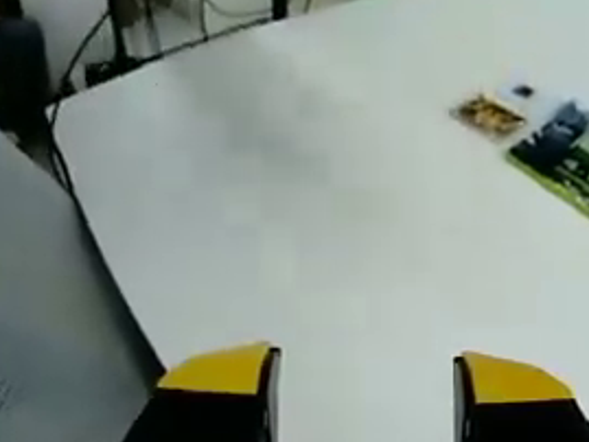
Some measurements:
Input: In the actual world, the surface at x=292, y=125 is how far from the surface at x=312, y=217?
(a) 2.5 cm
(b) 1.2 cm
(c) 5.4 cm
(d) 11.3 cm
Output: d
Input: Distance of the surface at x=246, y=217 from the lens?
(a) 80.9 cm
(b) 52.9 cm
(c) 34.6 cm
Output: c
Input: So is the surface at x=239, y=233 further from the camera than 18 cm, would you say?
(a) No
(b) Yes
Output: b
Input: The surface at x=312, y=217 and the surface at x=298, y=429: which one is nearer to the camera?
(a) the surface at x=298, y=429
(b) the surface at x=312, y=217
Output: a
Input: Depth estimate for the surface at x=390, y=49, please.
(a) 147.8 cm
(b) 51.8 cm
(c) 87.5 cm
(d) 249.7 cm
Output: b
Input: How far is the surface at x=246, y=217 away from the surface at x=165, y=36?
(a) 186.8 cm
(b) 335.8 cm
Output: a
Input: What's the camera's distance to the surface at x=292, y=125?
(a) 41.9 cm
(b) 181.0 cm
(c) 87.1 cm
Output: a
